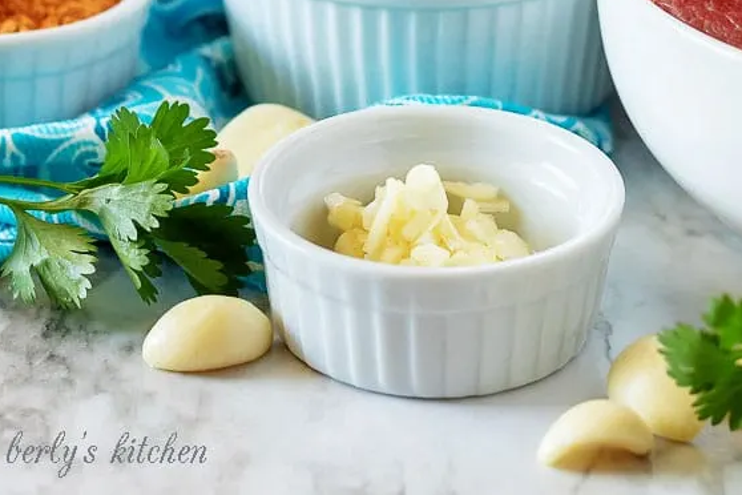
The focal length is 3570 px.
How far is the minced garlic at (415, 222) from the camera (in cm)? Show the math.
Edge pixels: (328, 222), (512, 212)
Physical size: about 3.8 cm
Apparent size = sqrt((512 - 328)^2 + (222 - 212)^2) = 184 px
Distance = focal length * physical size / apparent size = 3570 * 3.8 / 184 = 73.7 cm
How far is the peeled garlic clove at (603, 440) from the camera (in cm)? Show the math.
Edge pixels: (537, 457), (651, 431)
Physical size: about 2.3 cm
Apparent size = sqrt((651 - 537)^2 + (457 - 431)^2) = 117 px
Distance = focal length * physical size / apparent size = 3570 * 2.3 / 117 = 70.2 cm
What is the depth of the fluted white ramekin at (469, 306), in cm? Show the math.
Edge pixels: (248, 200), (625, 200)
Physical size: about 7.7 cm
Apparent size = 625 - 248 = 377 px
Distance = focal length * physical size / apparent size = 3570 * 7.7 / 377 = 72.9 cm
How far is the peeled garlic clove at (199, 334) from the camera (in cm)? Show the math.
Edge pixels: (144, 340), (273, 340)
Physical size: about 2.7 cm
Apparent size = 273 - 144 = 129 px
Distance = focal length * physical size / apparent size = 3570 * 2.7 / 129 = 74.7 cm
